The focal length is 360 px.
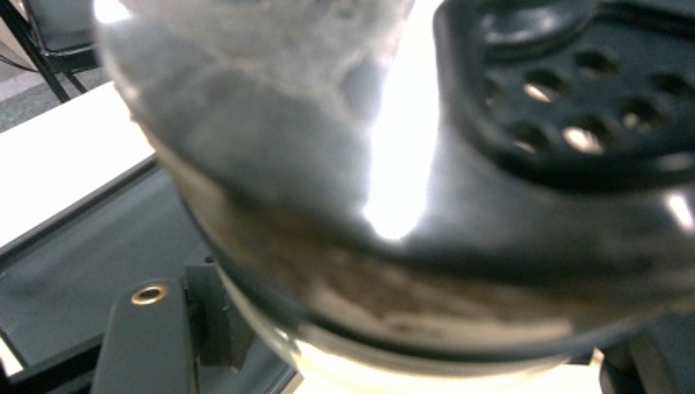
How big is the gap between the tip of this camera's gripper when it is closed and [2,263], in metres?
0.286

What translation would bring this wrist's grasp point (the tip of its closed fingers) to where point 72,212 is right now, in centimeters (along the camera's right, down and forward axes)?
(-22.2, 0.4, 15.9)

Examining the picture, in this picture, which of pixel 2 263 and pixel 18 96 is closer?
pixel 2 263

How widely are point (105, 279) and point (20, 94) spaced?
4.931ft

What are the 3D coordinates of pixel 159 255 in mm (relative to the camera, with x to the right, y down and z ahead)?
(-135, 42, 254)

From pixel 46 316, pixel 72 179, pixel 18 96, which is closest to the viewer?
pixel 46 316

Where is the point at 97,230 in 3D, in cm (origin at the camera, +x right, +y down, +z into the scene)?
(-18.8, 2.5, 26.6)

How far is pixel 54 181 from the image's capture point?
0.288 meters

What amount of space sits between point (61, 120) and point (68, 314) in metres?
0.197

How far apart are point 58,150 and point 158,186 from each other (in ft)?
0.339

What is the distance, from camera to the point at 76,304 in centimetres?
23.4

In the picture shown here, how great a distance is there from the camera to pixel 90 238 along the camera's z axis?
261 millimetres

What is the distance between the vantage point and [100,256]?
0.830 ft

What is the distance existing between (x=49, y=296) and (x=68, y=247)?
0.036 metres

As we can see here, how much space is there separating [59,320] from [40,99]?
144.8cm

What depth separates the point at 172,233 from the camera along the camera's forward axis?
10.43 inches

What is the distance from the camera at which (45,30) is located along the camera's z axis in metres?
1.056

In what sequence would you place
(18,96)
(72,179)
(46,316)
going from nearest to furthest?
1. (46,316)
2. (72,179)
3. (18,96)

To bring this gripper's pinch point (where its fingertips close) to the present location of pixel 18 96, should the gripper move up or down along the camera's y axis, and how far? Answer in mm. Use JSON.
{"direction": "up", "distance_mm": 369}

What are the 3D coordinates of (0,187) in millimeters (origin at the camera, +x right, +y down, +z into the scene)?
(-276, -7, 281)

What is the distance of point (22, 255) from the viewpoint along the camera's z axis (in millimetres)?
251

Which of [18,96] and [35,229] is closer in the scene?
[35,229]

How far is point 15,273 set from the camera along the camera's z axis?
24.4 centimetres

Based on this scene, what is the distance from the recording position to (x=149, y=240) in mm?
262

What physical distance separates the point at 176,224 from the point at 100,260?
0.180ft
